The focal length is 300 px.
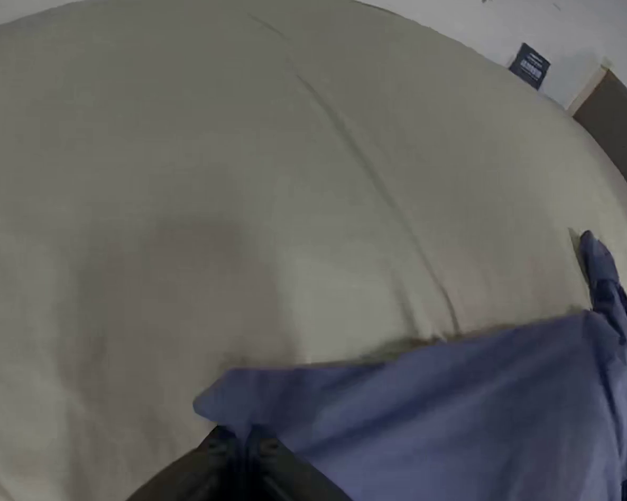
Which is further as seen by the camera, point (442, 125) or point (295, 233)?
point (442, 125)

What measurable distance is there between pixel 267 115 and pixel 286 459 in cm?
22.4

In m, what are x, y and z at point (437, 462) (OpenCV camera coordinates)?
(0.079, 0.114, 0.135)

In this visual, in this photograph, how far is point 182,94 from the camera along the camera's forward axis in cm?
21.3

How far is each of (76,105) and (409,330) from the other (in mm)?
306

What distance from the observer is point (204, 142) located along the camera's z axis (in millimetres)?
189

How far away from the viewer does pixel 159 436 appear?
10.0cm

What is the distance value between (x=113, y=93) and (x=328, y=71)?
21.0 centimetres

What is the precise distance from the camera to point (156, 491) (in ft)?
0.164

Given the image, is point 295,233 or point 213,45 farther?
point 213,45

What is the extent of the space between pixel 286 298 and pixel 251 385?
0.156 ft

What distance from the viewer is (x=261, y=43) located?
0.300 m

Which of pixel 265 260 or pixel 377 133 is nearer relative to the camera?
pixel 265 260

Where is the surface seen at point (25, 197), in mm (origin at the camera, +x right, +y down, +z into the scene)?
(-182, -46, 132)

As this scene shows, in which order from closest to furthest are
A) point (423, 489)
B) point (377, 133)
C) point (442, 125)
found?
point (423, 489)
point (377, 133)
point (442, 125)

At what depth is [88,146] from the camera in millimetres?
164

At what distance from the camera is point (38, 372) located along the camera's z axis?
0.301 feet

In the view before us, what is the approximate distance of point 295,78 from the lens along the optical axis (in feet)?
0.863

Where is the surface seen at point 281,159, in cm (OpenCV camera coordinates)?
(-1.9, -6.2, 19.8)

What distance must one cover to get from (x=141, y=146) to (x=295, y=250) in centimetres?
12.7

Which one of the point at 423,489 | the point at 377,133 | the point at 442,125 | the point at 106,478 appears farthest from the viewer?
the point at 442,125

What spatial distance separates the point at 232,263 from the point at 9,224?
0.150 metres

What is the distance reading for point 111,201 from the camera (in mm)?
148
